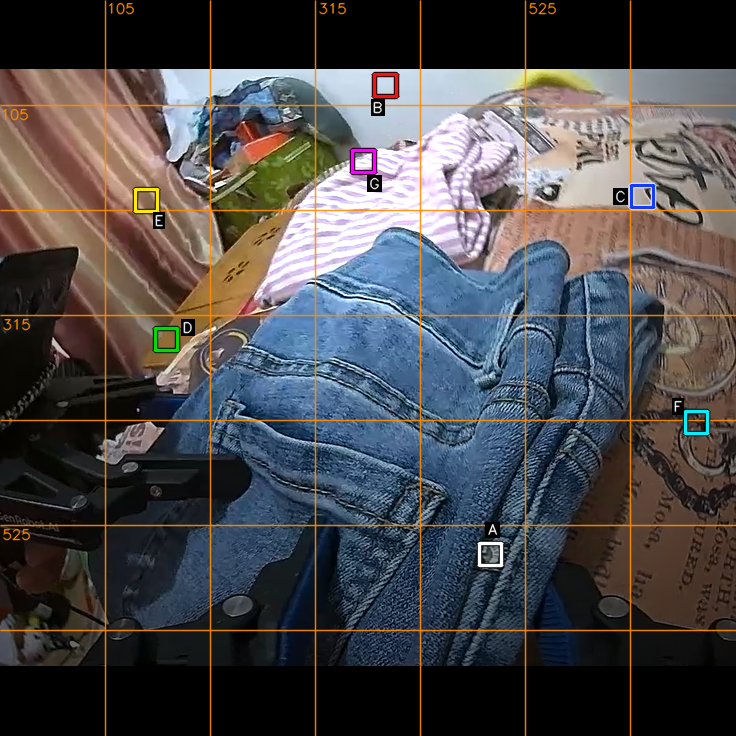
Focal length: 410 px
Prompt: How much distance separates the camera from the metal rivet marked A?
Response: 89 millimeters, roughly.

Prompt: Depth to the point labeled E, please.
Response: The camera is 1605 millimeters from the point labeled E.

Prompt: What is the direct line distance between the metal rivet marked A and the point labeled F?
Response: It comes to 157 millimeters.

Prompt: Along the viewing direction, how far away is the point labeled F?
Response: I'd estimate 160 millimeters.

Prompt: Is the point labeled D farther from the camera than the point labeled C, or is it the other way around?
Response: the point labeled D

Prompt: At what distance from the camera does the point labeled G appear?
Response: 513 millimeters.

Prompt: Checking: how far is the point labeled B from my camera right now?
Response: The point labeled B sits about 1430 millimeters away.

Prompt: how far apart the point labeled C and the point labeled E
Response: roughly 1944 millimeters

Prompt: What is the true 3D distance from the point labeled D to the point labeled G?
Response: About 624 millimeters.

